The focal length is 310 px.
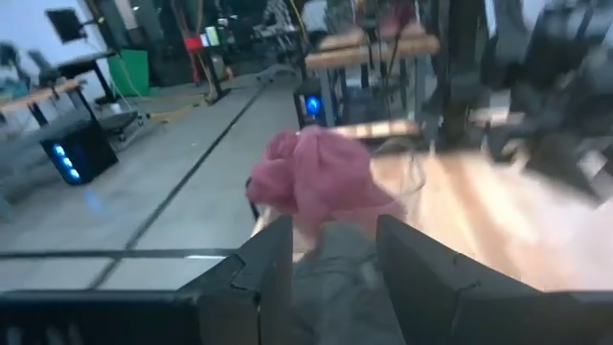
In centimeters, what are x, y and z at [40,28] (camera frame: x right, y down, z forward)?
(-307.4, -169.1, 352.9)

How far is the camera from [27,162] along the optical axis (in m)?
2.984

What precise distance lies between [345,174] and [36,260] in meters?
2.613

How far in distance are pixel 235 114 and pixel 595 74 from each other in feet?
13.179

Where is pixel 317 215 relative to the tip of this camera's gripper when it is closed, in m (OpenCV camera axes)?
(0.002, 0.035, 0.317)

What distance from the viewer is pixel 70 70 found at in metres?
3.451

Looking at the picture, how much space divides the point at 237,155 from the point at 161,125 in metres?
1.915

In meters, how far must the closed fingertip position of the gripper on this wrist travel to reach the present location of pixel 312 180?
0.306

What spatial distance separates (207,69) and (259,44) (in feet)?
2.810

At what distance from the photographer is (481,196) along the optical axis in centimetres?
54.1

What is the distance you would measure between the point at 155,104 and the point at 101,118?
3.499ft

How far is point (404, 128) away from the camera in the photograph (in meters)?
0.811

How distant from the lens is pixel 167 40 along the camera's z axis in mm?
4721

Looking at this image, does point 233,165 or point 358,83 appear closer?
point 233,165

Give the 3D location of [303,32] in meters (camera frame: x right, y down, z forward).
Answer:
(-0.070, -1.899, 4.093)

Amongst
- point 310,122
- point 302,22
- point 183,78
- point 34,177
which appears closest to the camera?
point 310,122

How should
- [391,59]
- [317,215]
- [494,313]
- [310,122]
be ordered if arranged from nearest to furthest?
1. [494,313]
2. [317,215]
3. [391,59]
4. [310,122]

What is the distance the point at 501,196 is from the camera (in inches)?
20.92

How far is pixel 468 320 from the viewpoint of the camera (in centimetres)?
5.7

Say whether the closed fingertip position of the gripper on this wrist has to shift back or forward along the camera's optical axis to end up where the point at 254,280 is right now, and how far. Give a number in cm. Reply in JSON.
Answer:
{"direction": "back", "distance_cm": 4.8}

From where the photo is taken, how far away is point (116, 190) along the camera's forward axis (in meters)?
2.816

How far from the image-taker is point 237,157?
2961 mm

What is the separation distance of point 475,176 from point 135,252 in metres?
2.065

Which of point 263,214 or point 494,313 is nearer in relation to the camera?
point 494,313

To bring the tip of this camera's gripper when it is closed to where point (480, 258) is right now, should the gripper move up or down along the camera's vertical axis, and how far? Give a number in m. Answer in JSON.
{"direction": "down", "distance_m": 0.097}

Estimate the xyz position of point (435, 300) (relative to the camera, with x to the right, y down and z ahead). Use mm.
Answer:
(28, 28, 68)
